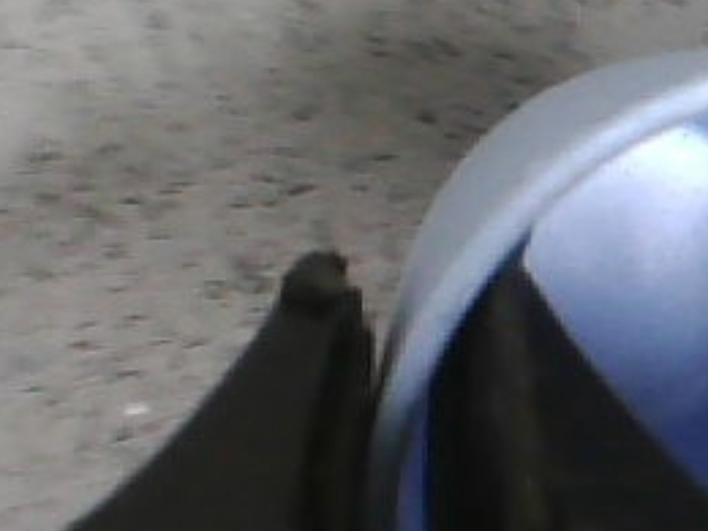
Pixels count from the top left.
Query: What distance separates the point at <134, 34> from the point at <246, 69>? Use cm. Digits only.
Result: 2.2
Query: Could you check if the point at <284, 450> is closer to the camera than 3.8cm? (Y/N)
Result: N.
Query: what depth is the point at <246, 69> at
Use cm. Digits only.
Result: 24.6
